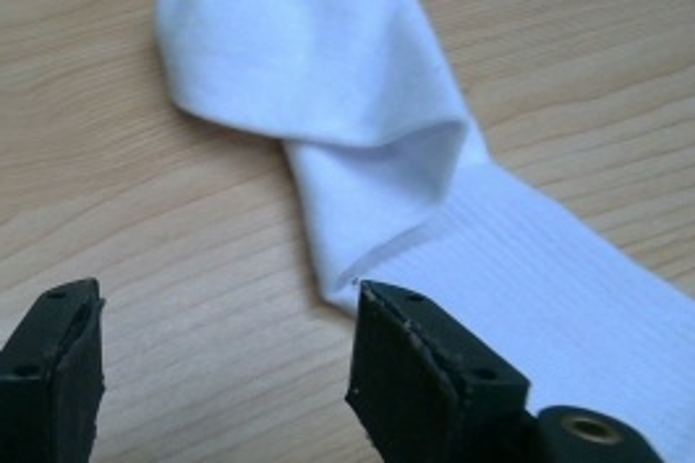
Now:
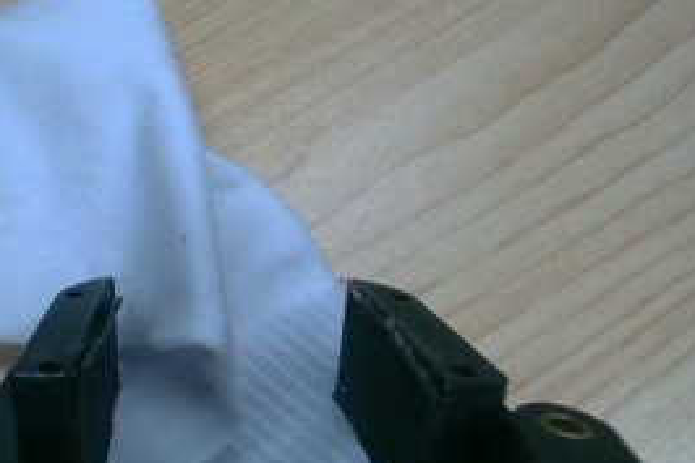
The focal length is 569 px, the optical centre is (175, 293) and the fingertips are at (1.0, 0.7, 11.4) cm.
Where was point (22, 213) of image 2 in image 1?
[299, 56]
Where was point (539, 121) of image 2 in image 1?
[637, 102]
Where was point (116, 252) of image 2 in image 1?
[365, 89]
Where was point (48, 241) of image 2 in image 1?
[314, 76]
